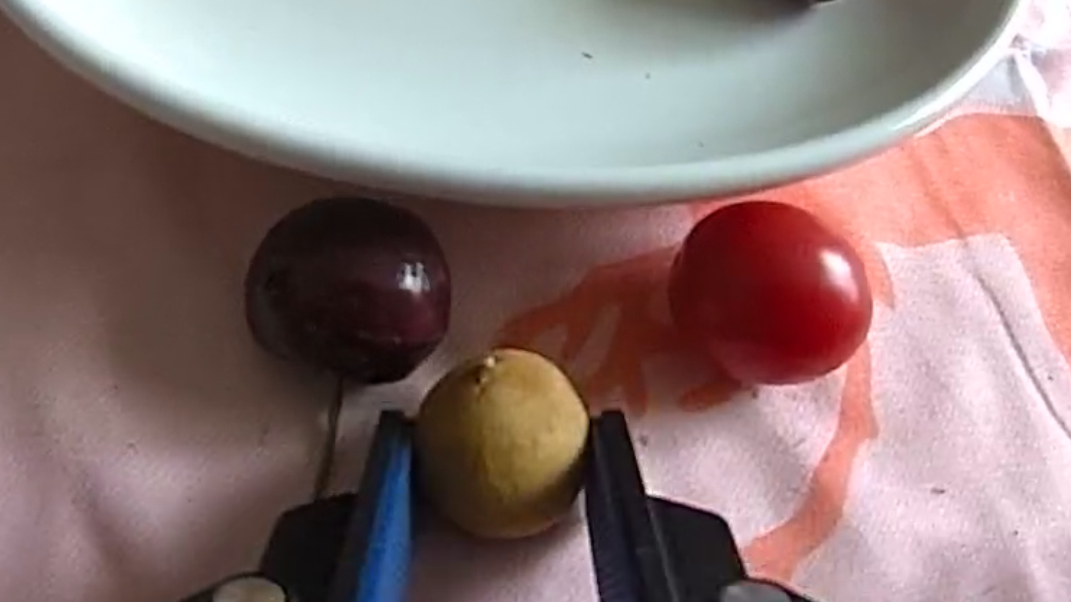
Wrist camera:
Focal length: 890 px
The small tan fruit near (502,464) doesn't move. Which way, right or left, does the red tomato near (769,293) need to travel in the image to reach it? left
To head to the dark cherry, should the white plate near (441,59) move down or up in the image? down
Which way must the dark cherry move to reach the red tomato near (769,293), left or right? right
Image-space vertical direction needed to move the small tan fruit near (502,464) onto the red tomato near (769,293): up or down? up
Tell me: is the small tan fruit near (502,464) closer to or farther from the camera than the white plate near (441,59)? closer
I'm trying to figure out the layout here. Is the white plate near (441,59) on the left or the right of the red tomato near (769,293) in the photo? left
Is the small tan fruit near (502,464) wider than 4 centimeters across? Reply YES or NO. NO
